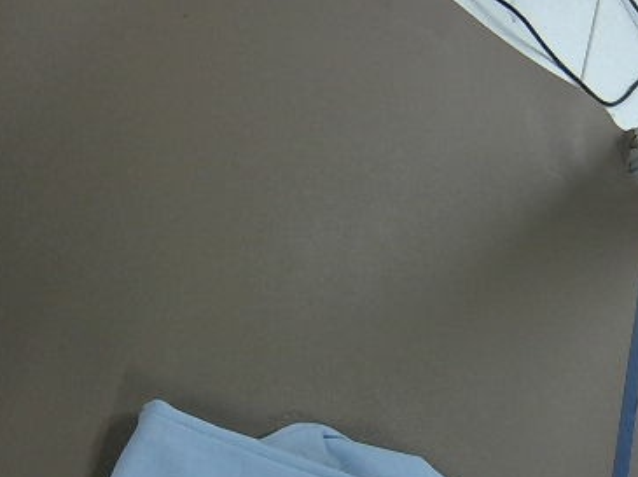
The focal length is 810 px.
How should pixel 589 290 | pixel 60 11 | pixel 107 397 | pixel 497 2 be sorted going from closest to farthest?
pixel 107 397 < pixel 60 11 < pixel 589 290 < pixel 497 2

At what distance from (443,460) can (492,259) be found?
105 mm

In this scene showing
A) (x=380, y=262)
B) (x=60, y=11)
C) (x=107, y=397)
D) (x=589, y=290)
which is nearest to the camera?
(x=107, y=397)

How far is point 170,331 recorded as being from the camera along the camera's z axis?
0.971ft

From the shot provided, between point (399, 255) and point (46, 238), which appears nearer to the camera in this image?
point (46, 238)

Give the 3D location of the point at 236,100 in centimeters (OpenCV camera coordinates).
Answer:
(-3.5, -5.9, 35.0)

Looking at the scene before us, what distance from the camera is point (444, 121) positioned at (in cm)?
41.0

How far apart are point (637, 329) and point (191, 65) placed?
0.868 feet

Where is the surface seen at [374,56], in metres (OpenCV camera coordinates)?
(0.027, -0.088, 0.402)

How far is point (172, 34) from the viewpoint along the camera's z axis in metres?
0.35

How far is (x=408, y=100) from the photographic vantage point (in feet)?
1.32

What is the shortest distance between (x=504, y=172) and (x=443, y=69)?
62 mm

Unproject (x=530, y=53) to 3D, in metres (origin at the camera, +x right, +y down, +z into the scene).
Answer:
(0.166, -0.145, 0.645)

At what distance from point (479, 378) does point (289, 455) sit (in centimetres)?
10.5

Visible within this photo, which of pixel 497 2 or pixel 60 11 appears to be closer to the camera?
pixel 60 11

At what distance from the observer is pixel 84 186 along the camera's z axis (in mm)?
301

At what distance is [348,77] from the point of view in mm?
388

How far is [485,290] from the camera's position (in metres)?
0.38

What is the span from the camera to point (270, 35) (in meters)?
0.37

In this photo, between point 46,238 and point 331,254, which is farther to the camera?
point 331,254

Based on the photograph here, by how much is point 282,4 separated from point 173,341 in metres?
0.17

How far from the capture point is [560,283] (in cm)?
40.9

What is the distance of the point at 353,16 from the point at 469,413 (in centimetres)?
19.8
